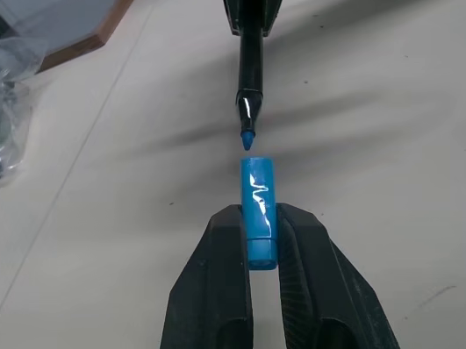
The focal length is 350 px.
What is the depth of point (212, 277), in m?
0.068
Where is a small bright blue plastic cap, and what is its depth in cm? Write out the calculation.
Position in the image: (259, 214)
Opposite edges: (256, 157), (261, 270)
Size in the image = √((261 − 256)² + (270 − 157)²) = 113 px
Actual size ≈ 3.3 cm
Depth = focal length × actual size / size in the image = 350 × 3.3 / 113 = 10.2 cm
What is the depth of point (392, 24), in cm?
22.5
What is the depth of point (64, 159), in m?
0.318
